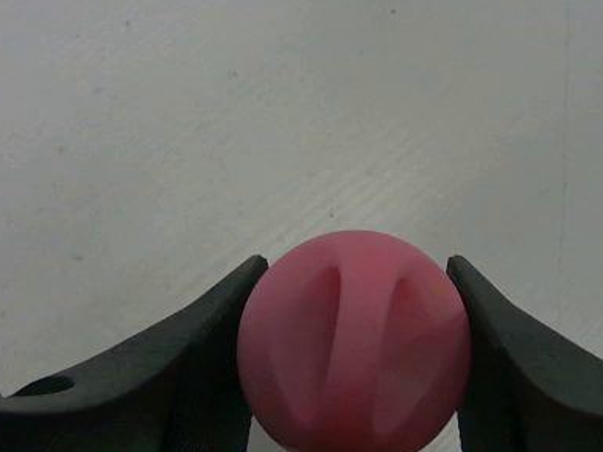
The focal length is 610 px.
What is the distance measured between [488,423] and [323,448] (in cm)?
2.6

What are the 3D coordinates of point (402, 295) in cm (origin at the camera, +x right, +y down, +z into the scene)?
(1.8, 1.2, 10.5)

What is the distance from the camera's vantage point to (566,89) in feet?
0.810

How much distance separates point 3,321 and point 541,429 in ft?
0.677

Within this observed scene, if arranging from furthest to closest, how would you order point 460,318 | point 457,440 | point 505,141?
point 505,141, point 457,440, point 460,318

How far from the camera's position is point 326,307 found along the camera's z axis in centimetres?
10.4

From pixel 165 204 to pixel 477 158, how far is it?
12.3 centimetres

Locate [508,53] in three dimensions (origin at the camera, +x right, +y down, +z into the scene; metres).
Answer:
(0.089, -0.074, 0.250)

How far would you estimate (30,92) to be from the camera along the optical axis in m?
0.242

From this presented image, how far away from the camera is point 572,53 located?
0.250 m

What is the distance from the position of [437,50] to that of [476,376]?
179mm

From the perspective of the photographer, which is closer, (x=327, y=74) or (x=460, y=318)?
(x=460, y=318)

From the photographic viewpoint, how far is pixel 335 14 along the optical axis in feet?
0.825

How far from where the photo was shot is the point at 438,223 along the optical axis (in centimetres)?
23.5

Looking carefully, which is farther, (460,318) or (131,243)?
(131,243)

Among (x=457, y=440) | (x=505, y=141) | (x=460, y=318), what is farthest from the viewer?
(x=505, y=141)

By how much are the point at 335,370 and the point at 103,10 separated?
8.05 inches

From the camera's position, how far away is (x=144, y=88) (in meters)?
0.243

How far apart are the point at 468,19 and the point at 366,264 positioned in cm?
18.4

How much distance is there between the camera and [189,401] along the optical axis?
0.090 metres

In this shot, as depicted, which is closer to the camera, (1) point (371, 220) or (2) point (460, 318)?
(2) point (460, 318)

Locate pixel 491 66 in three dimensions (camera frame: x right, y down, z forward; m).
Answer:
(0.081, -0.068, 0.248)

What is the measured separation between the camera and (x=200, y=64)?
246mm
